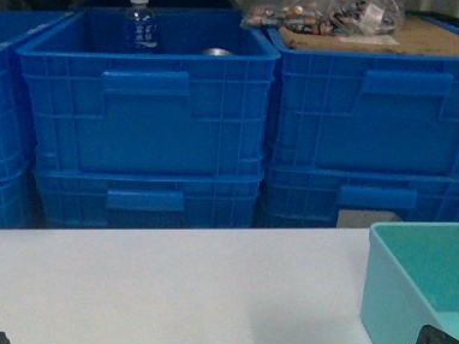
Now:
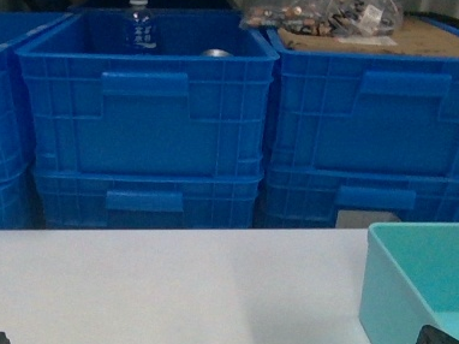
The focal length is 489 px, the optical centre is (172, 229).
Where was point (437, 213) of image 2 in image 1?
[439, 213]
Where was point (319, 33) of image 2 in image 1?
[320, 32]
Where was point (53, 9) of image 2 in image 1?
[53, 7]
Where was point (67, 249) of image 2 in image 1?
[68, 248]
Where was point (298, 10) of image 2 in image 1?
[299, 9]
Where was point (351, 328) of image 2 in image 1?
[352, 328]
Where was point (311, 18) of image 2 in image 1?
[312, 17]
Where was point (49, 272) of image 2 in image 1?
[50, 271]
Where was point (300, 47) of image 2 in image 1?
[302, 46]
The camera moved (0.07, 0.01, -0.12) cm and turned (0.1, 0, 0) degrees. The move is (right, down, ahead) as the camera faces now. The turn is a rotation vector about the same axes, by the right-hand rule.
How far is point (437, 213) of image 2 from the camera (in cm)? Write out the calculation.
Same point in image 1: (439, 213)
Lens distortion: small
With the camera's turn undone = (439, 213) rotated by (-0.1, 0, 0) degrees = (439, 214)
Disparity in x = 439 - 437 = 2 px, too small to triangulate
Depth: about 68.1 cm
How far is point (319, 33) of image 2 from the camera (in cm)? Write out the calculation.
Same point in image 1: (320, 32)
Lens distortion: small
With the camera's turn undone = (320, 32) rotated by (-0.1, 0, 0) degrees = (320, 33)
Disparity in x = 320 - 319 = 1 px, too small to triangulate
Depth: about 74.7 cm
